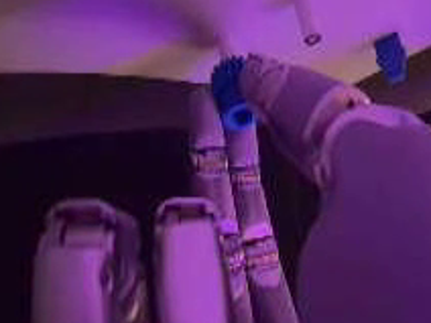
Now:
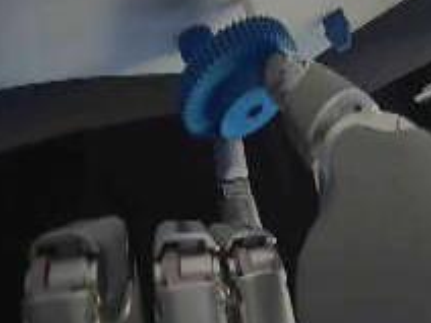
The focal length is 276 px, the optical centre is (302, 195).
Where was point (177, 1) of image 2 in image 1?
out of view
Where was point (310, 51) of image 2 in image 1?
[354, 74]
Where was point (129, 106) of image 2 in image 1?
[141, 115]
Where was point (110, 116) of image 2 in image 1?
[118, 124]
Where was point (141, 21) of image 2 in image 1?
[164, 8]
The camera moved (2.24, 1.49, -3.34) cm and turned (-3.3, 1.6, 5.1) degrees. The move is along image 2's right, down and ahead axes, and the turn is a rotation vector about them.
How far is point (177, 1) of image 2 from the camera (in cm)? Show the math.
In image 1: out of view, so can't triangulate
Depth by eye ≈ 11.5 cm
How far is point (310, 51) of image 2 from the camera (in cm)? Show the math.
In image 1: (354, 74)
Lens distortion: too large to triangulate
Depth by eye ≈ 25.7 cm
